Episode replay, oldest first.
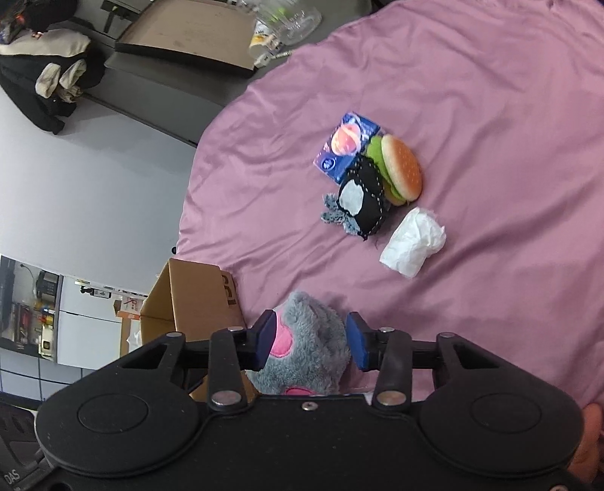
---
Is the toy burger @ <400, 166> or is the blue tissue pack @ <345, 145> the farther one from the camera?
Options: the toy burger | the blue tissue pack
the blue tissue pack
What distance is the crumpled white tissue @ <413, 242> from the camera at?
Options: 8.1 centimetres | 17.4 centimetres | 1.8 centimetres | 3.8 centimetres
17.4 centimetres
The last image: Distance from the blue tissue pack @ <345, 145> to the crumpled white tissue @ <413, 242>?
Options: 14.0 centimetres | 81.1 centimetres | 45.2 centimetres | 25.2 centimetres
14.0 centimetres
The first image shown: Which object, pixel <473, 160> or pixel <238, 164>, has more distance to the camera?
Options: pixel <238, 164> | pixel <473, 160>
pixel <238, 164>
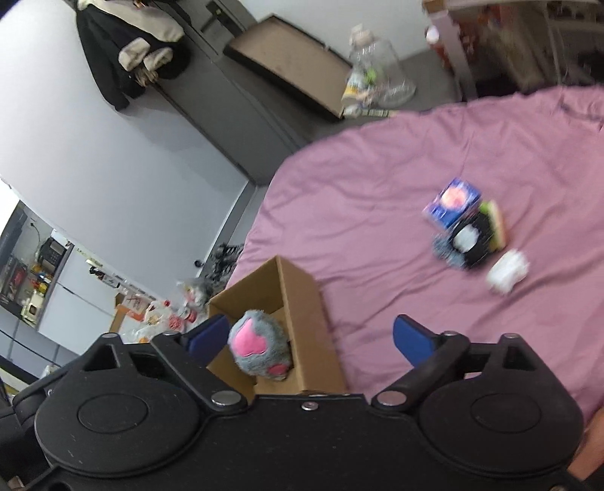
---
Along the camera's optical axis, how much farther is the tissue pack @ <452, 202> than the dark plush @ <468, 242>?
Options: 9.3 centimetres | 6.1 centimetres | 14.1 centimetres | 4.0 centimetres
6.1 centimetres
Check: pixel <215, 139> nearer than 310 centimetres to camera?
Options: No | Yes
Yes
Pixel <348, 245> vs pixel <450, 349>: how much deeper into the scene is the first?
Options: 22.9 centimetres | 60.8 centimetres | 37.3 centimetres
37.3 centimetres
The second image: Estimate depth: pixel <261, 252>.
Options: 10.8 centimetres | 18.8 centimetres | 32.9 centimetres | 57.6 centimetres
57.6 centimetres
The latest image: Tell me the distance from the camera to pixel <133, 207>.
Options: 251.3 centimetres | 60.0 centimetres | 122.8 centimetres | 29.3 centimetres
122.8 centimetres
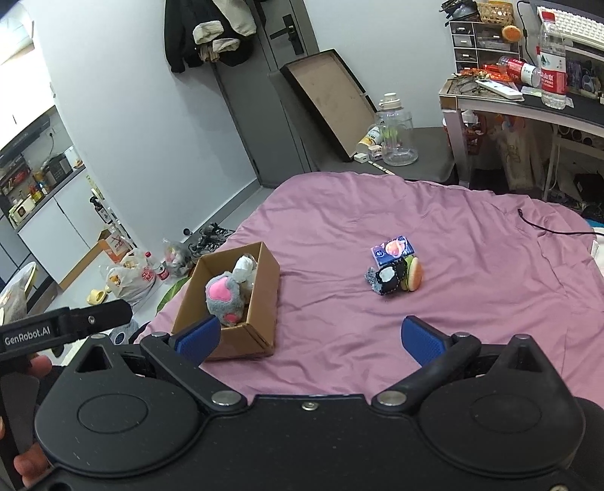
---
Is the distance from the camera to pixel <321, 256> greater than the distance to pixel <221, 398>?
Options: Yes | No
Yes
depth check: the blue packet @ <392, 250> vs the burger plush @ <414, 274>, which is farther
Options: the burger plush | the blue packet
the blue packet
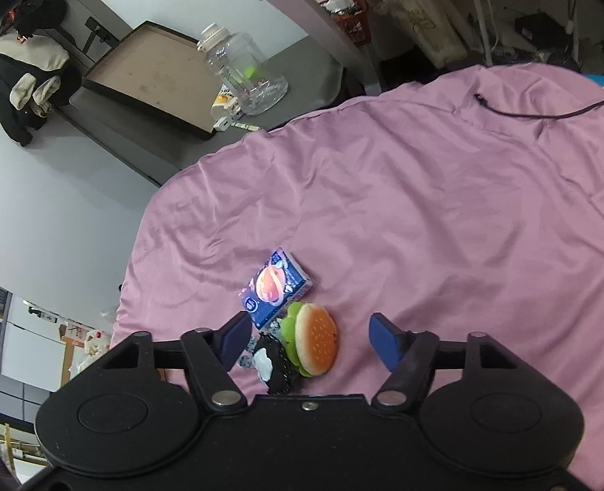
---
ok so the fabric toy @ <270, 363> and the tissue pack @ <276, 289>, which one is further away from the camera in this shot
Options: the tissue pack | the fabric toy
the tissue pack
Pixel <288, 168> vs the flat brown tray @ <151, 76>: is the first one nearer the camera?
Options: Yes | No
Yes
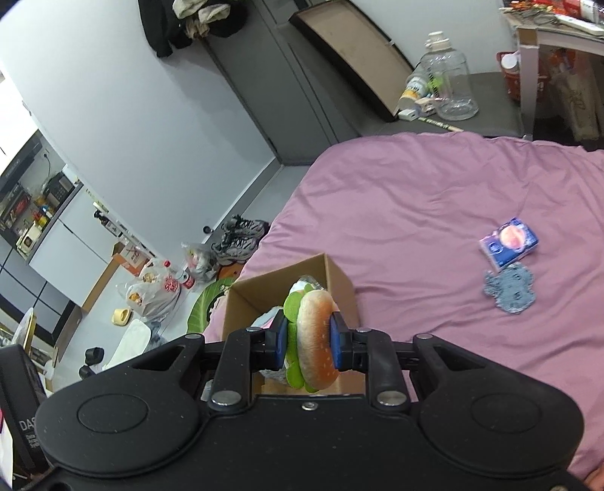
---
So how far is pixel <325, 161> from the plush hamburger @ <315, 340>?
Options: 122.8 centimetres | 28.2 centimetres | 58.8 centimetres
58.8 centimetres
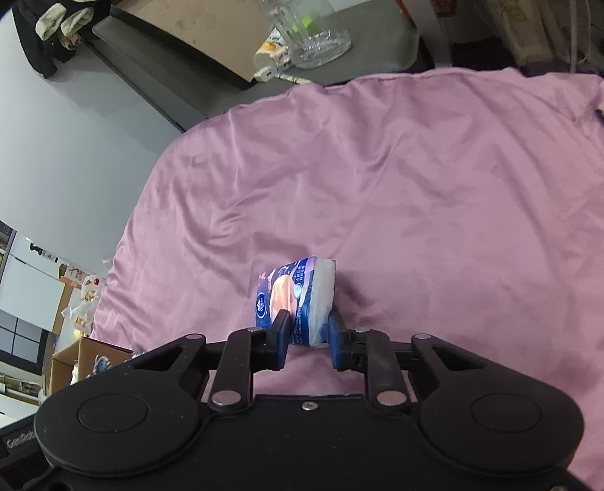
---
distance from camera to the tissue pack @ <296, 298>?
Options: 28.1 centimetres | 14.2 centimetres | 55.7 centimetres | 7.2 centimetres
14.2 centimetres
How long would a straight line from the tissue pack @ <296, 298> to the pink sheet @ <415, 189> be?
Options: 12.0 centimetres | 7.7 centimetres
12.0 centimetres
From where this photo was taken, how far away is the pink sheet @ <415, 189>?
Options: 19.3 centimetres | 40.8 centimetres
19.3 centimetres
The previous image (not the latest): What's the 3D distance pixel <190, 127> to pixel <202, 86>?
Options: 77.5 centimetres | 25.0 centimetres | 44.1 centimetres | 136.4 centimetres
25.0 centimetres
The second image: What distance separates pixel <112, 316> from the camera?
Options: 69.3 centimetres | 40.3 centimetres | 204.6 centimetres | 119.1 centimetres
204.6 centimetres
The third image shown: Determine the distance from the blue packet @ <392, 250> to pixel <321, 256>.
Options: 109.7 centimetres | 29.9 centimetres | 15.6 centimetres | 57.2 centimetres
15.6 centimetres
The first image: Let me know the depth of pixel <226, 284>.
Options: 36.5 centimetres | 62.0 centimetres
36.5 centimetres
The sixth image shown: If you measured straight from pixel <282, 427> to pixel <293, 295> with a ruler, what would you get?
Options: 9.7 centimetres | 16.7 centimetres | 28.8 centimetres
9.7 centimetres
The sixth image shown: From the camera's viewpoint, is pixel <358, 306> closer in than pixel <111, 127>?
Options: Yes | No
Yes
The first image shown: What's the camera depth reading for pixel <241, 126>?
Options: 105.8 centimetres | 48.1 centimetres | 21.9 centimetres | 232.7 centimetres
48.1 centimetres
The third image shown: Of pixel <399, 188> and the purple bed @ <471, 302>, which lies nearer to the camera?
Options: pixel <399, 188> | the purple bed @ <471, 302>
the purple bed @ <471, 302>
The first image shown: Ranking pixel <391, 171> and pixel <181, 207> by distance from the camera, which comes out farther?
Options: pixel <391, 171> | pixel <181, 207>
pixel <181, 207>
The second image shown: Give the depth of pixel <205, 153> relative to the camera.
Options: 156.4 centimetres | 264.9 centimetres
156.4 centimetres
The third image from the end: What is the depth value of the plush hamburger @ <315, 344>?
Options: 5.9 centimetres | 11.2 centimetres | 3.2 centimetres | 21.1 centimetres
21.1 centimetres
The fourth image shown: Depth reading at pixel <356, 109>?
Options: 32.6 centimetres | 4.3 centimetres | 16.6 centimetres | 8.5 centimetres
32.6 centimetres
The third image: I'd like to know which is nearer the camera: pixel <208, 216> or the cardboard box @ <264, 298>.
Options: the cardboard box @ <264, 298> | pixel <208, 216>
the cardboard box @ <264, 298>
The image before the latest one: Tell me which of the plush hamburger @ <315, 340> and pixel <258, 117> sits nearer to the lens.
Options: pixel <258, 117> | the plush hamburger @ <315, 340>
the plush hamburger @ <315, 340>
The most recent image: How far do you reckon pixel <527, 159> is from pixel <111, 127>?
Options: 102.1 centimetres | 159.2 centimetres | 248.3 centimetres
159.2 centimetres
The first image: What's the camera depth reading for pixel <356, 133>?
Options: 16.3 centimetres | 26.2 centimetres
26.2 centimetres
